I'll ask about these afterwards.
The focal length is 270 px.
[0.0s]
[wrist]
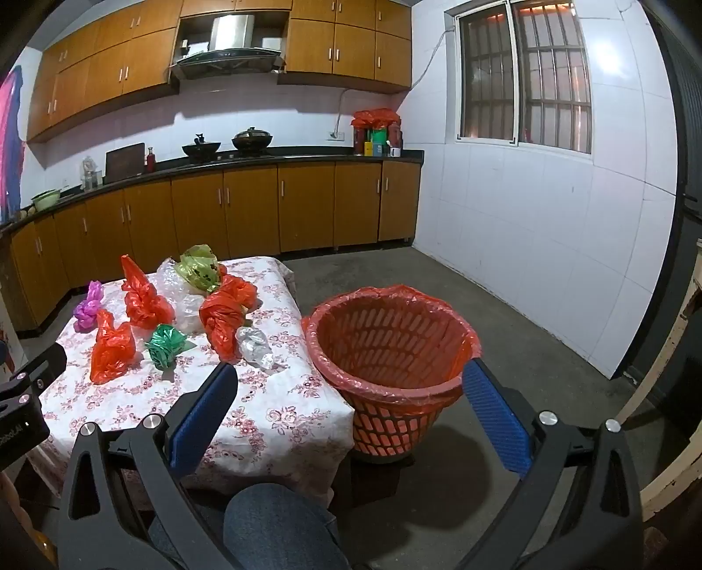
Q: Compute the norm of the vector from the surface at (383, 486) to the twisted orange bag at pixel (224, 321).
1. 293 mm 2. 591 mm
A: 2
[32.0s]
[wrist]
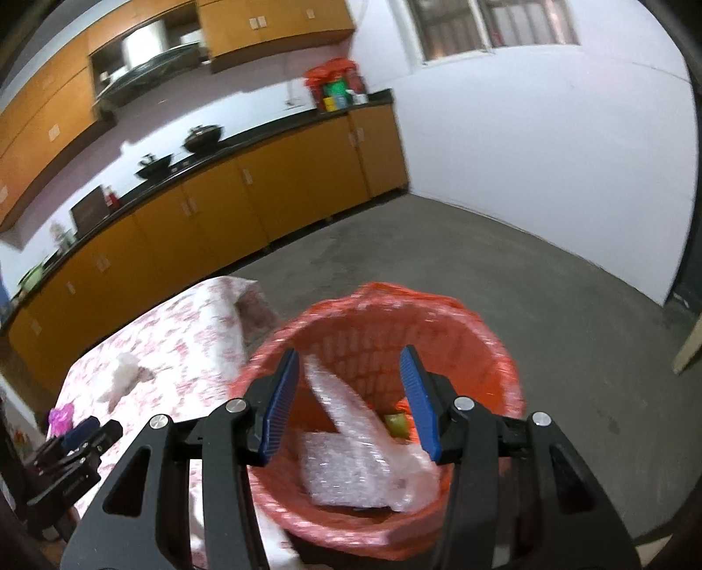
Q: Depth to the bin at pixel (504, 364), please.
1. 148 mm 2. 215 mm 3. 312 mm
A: 2
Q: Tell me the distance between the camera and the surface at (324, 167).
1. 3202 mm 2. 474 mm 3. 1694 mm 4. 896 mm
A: 3
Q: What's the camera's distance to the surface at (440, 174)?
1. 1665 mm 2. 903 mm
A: 1
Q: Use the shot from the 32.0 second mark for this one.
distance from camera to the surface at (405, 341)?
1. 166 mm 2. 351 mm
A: 2
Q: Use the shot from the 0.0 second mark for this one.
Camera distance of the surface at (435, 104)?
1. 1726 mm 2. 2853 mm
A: 1
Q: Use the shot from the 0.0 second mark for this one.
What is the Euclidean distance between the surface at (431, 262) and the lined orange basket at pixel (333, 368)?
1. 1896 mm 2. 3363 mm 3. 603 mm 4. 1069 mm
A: 1
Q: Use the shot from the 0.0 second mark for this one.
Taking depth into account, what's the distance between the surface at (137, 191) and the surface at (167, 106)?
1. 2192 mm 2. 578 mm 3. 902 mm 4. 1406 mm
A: 3
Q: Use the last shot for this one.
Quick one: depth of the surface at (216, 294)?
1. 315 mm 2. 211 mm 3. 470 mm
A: 3
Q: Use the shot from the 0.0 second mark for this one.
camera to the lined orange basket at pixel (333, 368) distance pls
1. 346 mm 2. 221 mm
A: 1
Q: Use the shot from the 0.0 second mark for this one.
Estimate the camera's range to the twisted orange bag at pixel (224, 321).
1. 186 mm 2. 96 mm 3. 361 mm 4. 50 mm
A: 3
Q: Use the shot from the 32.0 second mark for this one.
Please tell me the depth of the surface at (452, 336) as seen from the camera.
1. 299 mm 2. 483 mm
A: 1
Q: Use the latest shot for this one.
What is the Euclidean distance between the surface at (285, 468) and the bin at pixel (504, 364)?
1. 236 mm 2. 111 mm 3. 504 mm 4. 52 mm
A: 1
